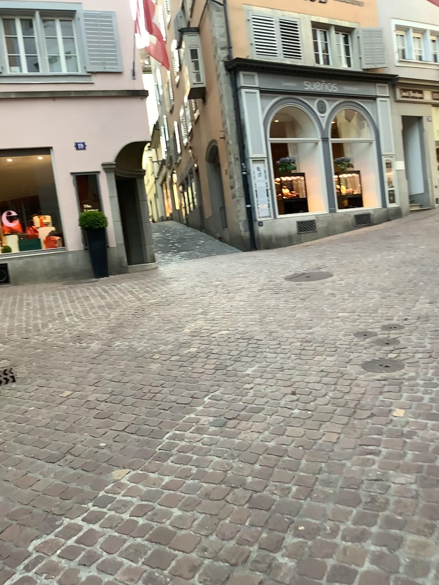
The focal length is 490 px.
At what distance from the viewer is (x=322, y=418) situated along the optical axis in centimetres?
280

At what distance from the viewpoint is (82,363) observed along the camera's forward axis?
14.3 ft

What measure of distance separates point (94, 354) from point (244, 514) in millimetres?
2857

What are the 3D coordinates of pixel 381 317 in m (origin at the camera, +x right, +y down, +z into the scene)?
(1.56, 0.30, 4.66)

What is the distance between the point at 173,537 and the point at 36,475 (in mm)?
994

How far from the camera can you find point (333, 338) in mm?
4230

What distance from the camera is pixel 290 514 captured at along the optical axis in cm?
201

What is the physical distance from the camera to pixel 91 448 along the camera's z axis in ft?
9.20

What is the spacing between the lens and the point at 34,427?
3.17 metres

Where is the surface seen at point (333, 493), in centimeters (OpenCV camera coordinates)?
(50, 89, 210)

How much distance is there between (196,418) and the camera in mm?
3021

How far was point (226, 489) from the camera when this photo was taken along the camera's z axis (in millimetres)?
2246

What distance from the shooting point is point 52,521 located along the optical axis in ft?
7.17

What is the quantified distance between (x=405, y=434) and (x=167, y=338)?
2.75 meters

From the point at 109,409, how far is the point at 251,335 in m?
1.68

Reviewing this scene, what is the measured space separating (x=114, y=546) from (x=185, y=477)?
507mm

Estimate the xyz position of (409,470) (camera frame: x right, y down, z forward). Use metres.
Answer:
(0.85, 0.82, 2.17)

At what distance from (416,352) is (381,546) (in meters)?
2.17
